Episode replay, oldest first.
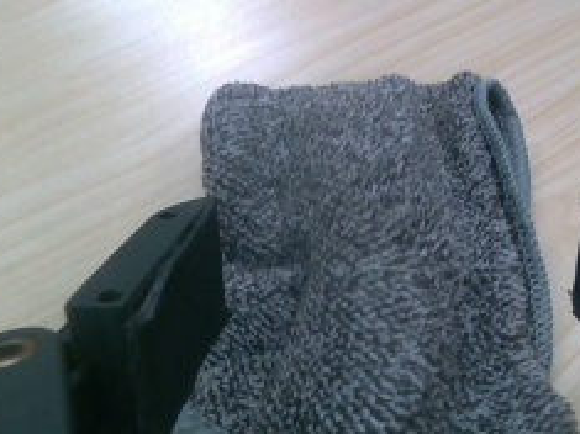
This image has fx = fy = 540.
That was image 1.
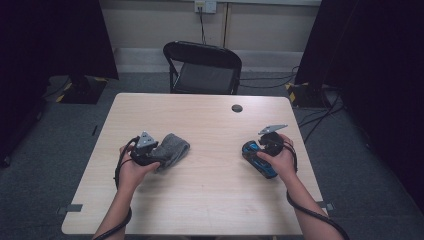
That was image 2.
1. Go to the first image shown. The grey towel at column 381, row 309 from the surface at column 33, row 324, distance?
109 millimetres.
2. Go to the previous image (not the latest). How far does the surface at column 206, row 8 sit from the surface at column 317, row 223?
152 millimetres.
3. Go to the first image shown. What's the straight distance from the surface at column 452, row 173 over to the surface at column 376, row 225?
34 millimetres.
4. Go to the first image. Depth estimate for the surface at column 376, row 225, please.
143 millimetres.
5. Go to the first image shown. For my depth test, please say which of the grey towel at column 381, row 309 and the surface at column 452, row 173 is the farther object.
The surface at column 452, row 173.
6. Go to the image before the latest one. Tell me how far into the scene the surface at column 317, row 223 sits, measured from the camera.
146 millimetres.
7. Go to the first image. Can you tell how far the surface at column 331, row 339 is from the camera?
106 millimetres.
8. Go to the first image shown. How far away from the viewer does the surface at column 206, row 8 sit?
251 millimetres.
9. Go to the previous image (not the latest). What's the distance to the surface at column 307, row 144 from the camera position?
165 millimetres.
